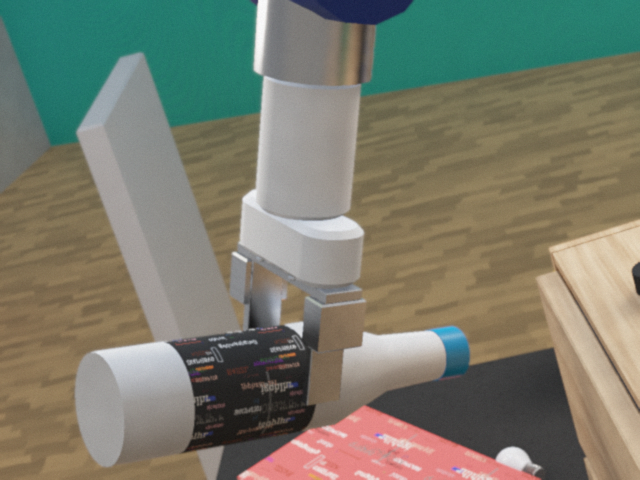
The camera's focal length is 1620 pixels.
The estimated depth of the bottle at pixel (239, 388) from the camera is eighty-five centimetres.
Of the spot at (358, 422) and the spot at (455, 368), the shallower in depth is the spot at (455, 368).
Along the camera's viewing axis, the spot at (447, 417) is one hundred thirty-nine centimetres out.
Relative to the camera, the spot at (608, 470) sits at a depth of seventy-seven centimetres.
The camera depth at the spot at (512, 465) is one hundred twenty-six centimetres.
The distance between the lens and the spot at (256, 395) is eighty-five centimetres.
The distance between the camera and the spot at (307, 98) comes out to eighty-three centimetres.
